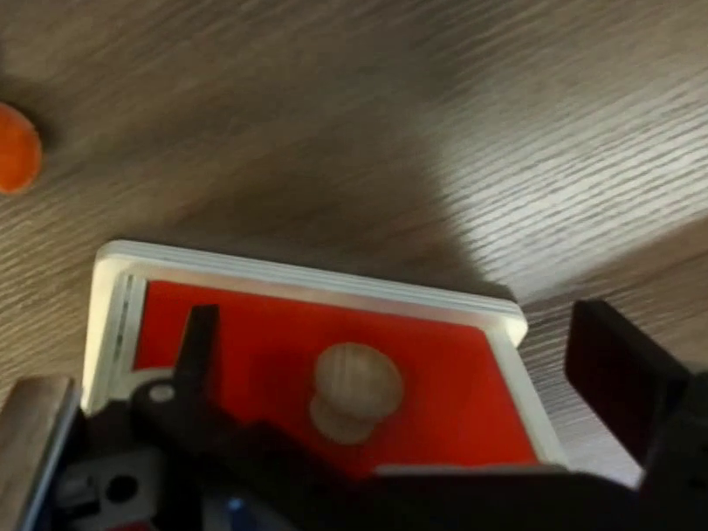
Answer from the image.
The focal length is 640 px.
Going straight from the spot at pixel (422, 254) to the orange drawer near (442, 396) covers 4.7 cm.
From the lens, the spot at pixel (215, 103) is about 17.1 cm away.
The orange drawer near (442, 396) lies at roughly 19.1 cm from the camera.
